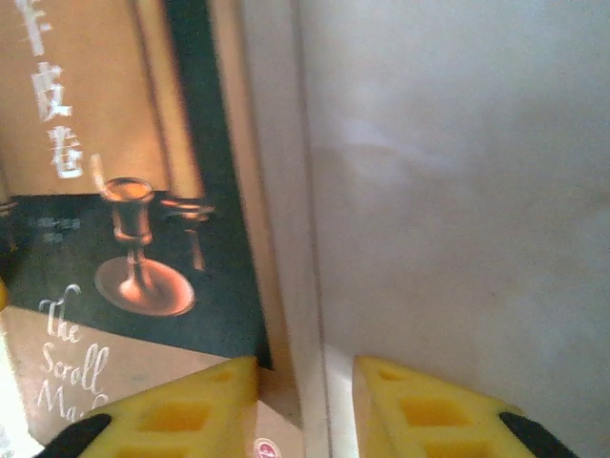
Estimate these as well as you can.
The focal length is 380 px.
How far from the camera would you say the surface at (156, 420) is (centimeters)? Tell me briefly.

From the lens, the surface at (156, 420) is about 6.6 cm away.

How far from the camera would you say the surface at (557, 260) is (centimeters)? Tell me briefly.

From the lens, the surface at (557, 260) is about 6.8 cm away.

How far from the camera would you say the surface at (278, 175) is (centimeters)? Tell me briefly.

From the lens, the surface at (278, 175) is about 8.3 cm away.

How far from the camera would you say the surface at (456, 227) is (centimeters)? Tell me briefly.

From the lens, the surface at (456, 227) is about 7.6 cm away.

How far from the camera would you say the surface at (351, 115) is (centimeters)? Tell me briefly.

From the lens, the surface at (351, 115) is about 8.1 cm away.

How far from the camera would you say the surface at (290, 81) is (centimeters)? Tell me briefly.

From the lens, the surface at (290, 81) is about 8.2 cm away.

